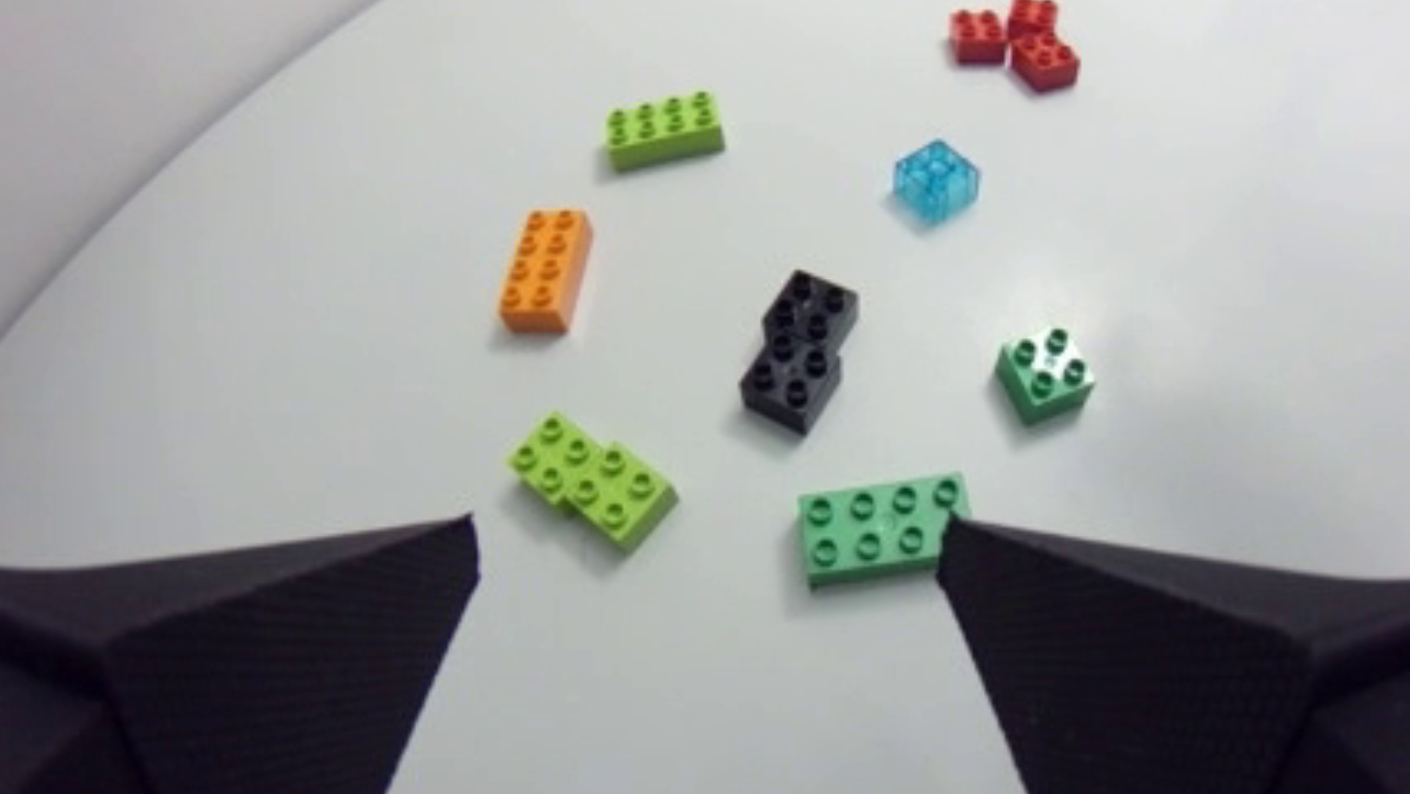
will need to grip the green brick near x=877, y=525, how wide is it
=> I'd say 3.3 cm.
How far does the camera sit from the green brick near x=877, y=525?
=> It's about 26.3 cm away.
